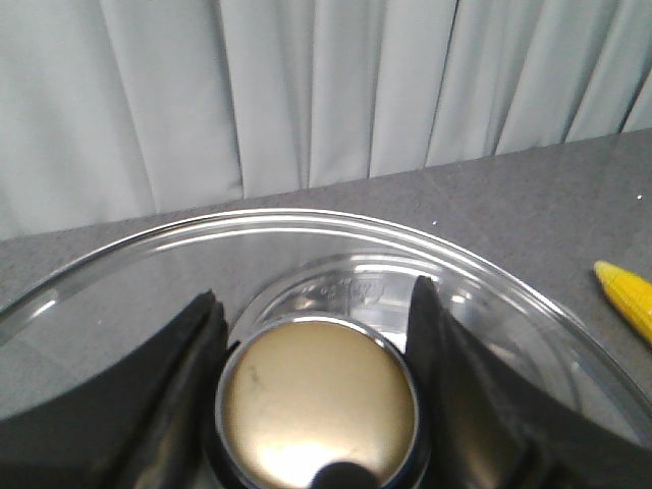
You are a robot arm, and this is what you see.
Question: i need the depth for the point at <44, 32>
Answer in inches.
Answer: Approx. 19.4 inches

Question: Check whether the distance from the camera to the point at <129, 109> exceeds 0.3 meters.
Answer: Yes

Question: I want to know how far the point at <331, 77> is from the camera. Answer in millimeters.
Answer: Approx. 625 millimeters

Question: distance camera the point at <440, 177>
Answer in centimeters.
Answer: Approx. 75.3 centimeters

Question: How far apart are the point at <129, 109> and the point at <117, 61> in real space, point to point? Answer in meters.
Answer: Approx. 0.056 meters

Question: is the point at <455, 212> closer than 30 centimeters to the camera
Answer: No

